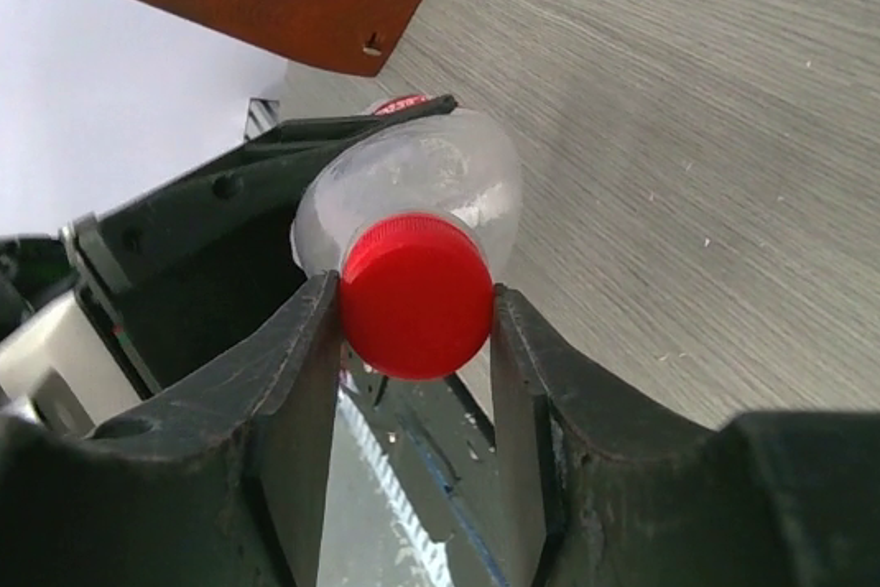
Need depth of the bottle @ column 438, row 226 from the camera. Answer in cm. 13.7 cm
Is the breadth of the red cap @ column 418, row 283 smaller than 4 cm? yes
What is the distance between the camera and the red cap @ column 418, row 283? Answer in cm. 13.3 cm
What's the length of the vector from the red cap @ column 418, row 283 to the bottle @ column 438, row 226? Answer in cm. 1.2 cm
